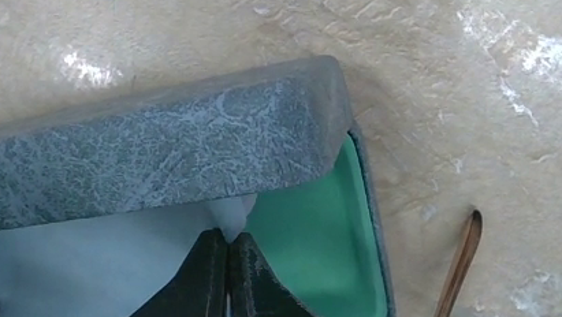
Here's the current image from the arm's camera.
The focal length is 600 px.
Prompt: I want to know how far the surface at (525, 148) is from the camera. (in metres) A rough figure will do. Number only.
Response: 0.17

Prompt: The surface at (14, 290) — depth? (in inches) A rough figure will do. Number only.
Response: 7

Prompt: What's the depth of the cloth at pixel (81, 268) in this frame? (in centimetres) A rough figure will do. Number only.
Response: 18

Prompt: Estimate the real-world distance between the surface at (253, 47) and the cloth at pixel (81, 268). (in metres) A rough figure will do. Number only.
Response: 0.09

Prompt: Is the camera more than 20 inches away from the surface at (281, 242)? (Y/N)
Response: N

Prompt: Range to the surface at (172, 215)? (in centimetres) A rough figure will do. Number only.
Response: 16

